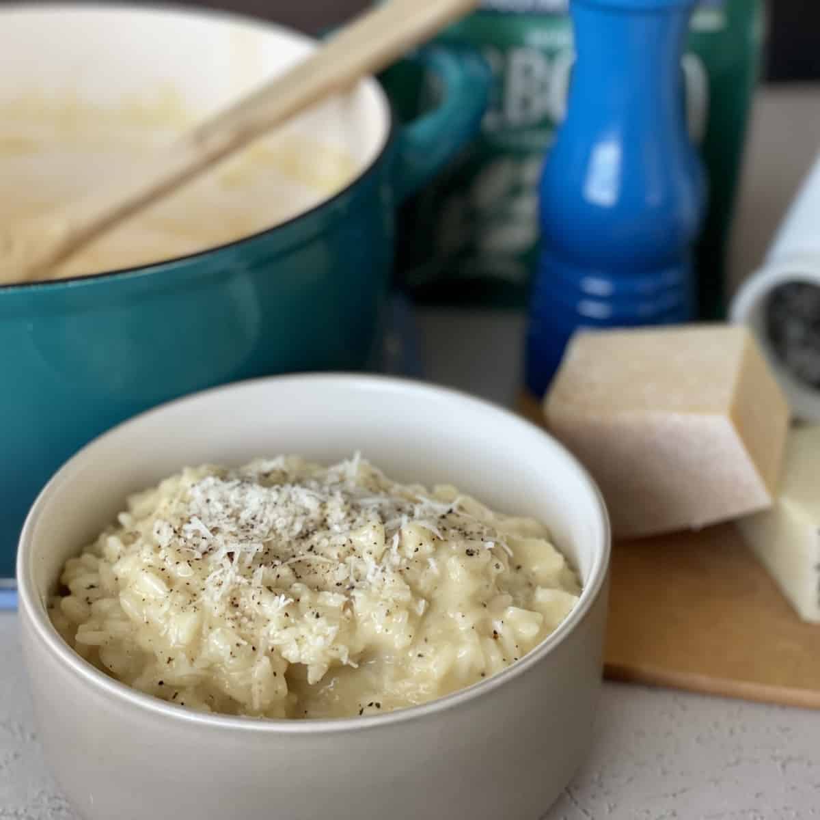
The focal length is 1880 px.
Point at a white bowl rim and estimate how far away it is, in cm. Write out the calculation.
Location: (304, 725)
Edges: (21, 610), (607, 544)
Apparent size = √((607 - 21)² + (610 - 544)²) = 590 px
Actual size ≈ 15.2 cm
Distance from the camera = focal length · actual size / apparent size = 1880 · 15.2 / 590 = 48.4 cm
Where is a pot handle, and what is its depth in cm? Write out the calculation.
Location: (444, 119)
Edges: (400, 201), (469, 48)
Apparent size = √((469 - 400)² + (201 - 48)²) = 168 px
Actual size ≈ 5.8 cm
Distance from the camera = focal length · actual size / apparent size = 1880 · 5.8 / 168 = 64.9 cm
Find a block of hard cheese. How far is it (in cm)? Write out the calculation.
Location: (672, 423)
Edges: (555, 377), (778, 467)
Apparent size = √((778 - 555)² + (467 - 377)²) = 240 px
Actual size ≈ 7.6 cm
Distance from the camera = focal length · actual size / apparent size = 1880 · 7.6 / 240 = 59.5 cm
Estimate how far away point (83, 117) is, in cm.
75.0
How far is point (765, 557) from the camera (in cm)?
60.3
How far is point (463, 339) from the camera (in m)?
0.739
